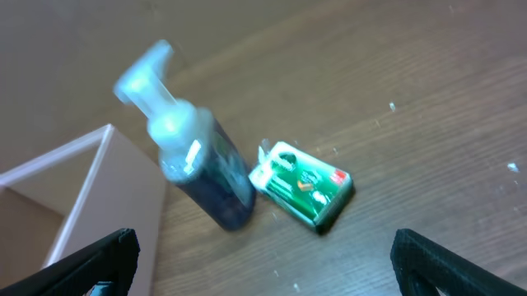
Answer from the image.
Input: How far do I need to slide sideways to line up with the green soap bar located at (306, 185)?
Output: 39 millimeters right
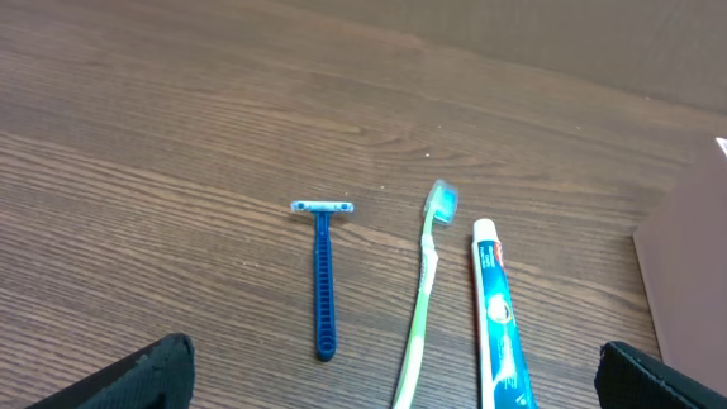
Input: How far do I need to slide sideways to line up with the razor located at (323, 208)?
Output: 53 millimeters left
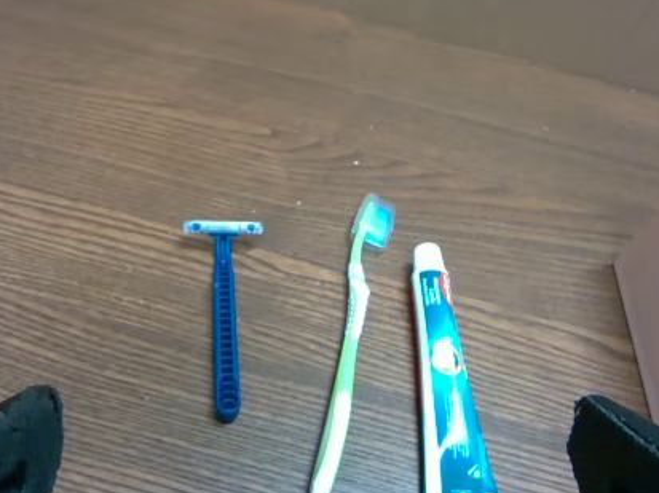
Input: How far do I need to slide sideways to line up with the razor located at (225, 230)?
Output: 53 millimeters left
